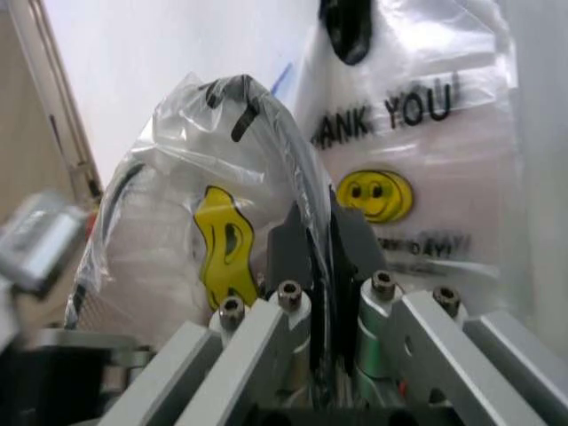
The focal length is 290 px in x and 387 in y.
[INFO] lens-to-point at (x=553, y=209) distance: 34 centimetres
[INFO] depth excess of the point at (x=306, y=73) over the garbage bag at (x=222, y=221): 22 centimetres
